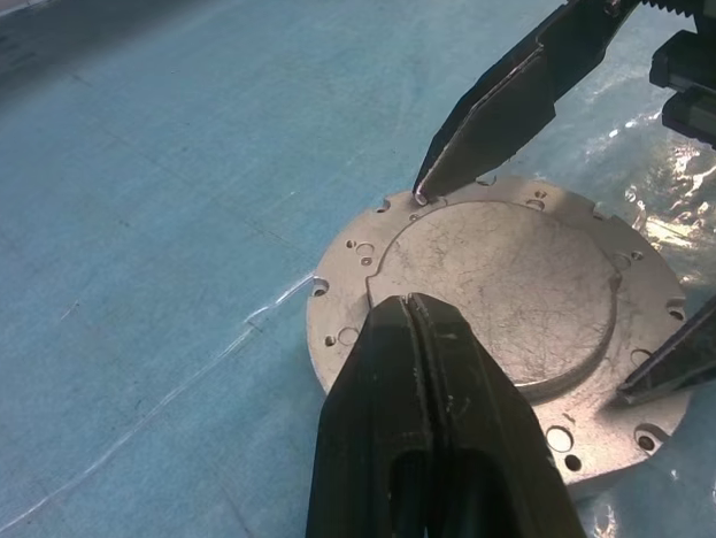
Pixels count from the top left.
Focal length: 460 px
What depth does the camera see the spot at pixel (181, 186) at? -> ~216 mm.
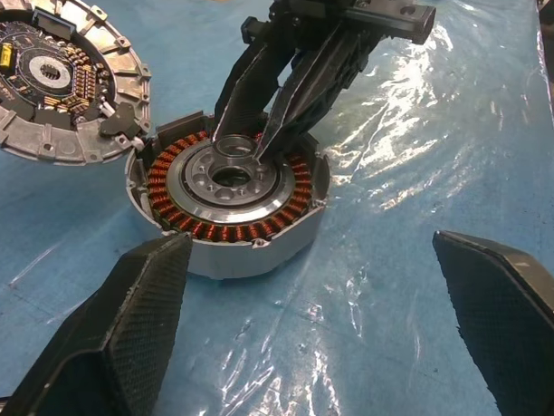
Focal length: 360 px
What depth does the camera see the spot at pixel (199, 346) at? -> ~133 mm.
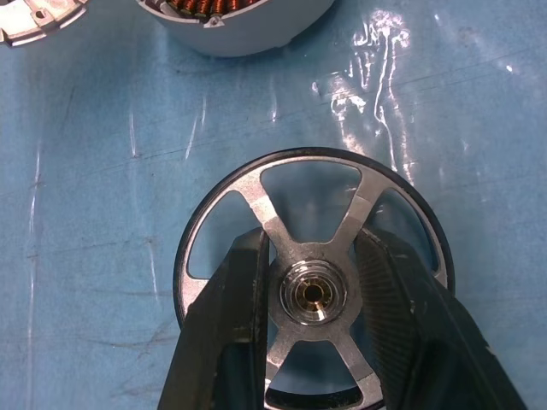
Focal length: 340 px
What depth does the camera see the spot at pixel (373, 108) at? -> ~119 mm.
